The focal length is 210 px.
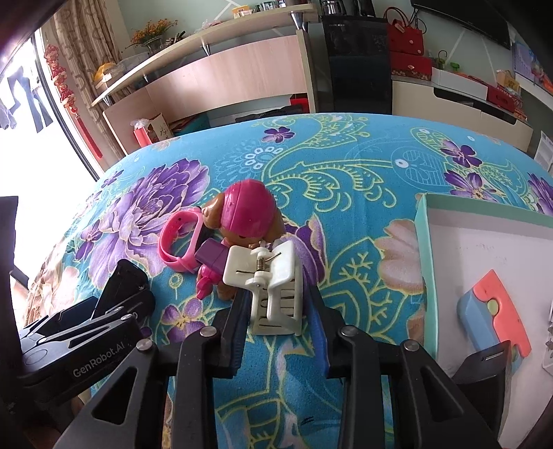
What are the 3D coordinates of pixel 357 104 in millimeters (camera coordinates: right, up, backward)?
(438, 712, -904)

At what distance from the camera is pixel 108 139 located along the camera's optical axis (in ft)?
3.215

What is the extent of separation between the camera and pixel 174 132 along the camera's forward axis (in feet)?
4.029

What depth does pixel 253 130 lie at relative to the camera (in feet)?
0.914

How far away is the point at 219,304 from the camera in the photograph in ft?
0.444

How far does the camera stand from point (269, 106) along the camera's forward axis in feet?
4.280

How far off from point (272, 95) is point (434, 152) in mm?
1246

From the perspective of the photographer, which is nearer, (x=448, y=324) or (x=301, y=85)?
(x=448, y=324)

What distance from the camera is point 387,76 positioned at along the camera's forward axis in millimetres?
725

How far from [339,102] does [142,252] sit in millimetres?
1149

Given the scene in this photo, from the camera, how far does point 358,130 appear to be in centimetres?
22.9

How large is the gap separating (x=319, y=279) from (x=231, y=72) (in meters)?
1.399

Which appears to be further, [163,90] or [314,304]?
[163,90]

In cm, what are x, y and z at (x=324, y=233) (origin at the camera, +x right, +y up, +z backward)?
(3.6, 0.3, -15.5)

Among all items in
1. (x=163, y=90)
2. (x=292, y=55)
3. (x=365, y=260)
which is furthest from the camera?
(x=163, y=90)

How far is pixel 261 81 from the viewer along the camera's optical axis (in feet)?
3.414

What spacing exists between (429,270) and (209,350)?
0.114 m

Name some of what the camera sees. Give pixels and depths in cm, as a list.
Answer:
- white hair clip (273, 294): 9.5 cm
- teal-rimmed white tray (423, 249): 11.1 cm
- pink helmet (247, 211): 10.7 cm
- pink wristband (173, 242): 18.0 cm
